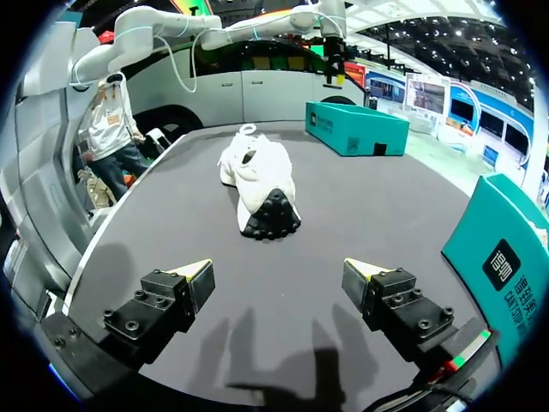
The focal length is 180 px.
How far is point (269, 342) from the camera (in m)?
0.132
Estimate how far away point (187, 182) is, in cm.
40.5
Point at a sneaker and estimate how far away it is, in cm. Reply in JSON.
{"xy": [259, 184], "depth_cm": 22.5}
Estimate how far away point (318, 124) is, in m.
0.657
